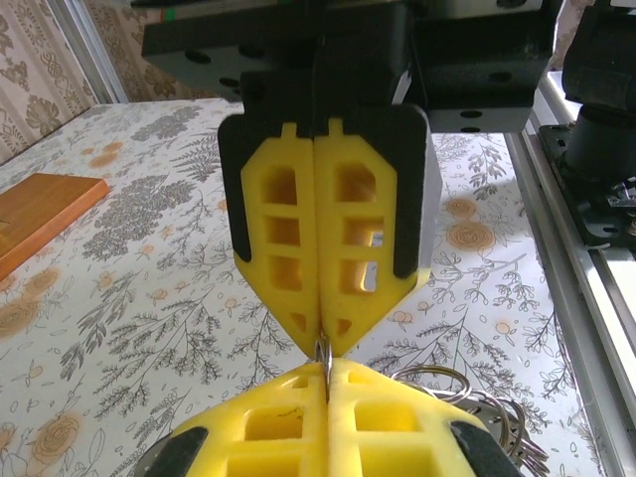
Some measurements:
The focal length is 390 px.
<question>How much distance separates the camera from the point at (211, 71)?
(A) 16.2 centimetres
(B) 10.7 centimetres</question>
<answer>B</answer>
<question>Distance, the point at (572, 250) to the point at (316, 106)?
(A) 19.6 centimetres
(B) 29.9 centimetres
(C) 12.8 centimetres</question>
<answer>B</answer>
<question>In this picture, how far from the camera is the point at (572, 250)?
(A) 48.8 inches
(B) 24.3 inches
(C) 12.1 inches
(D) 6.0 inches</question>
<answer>C</answer>
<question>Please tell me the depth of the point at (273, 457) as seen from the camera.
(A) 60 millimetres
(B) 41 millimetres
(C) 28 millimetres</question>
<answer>A</answer>
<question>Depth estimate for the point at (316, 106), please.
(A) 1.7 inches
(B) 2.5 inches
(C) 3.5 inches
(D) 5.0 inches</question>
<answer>C</answer>
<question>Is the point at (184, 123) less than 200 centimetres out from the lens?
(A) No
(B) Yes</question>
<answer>B</answer>
